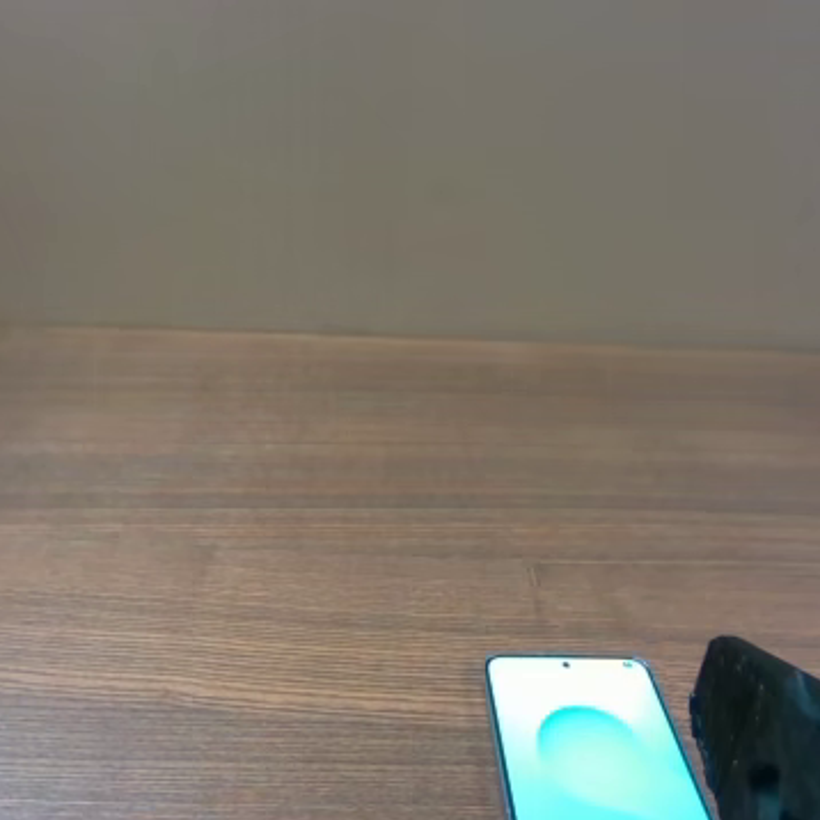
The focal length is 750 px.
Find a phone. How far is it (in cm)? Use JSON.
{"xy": [596, 768], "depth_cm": 27.7}
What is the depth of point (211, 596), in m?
0.357
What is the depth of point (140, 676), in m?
0.313
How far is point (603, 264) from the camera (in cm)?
58.9
